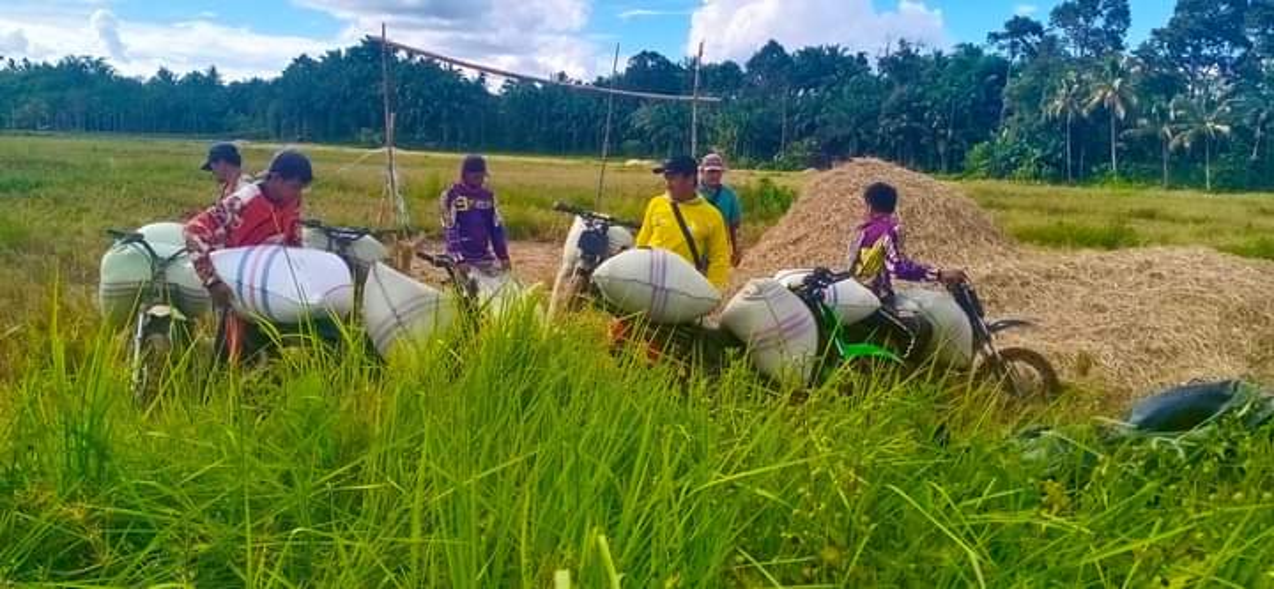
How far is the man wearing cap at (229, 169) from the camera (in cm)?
590.6
